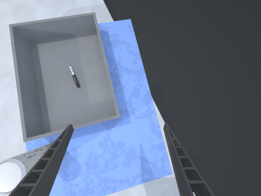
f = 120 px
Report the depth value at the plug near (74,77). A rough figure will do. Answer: 0.35 m
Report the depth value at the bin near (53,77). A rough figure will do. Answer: 0.35 m
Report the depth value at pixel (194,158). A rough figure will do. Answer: 1.09 m
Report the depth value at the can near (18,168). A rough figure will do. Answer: 0.20 m
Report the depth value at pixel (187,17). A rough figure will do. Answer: 1.33 m
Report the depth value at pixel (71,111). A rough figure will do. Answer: 0.34 m
